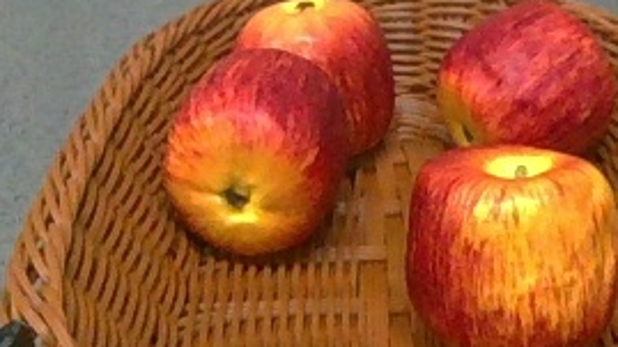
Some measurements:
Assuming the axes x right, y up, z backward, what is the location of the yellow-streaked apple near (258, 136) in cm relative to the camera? -2.3, 0.3, -31.1
